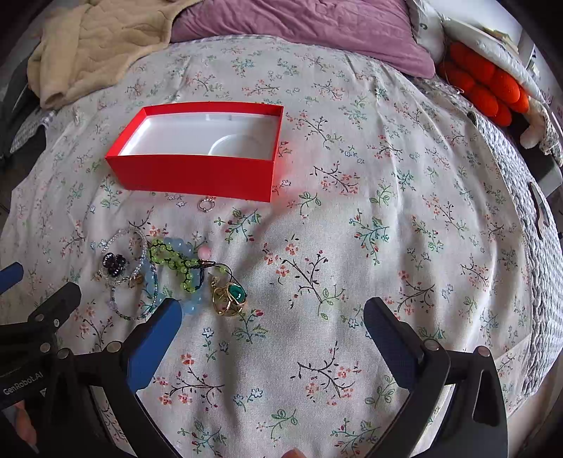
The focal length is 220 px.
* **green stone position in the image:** (235, 294)
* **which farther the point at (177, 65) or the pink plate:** not found
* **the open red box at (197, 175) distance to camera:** 7.3 inches
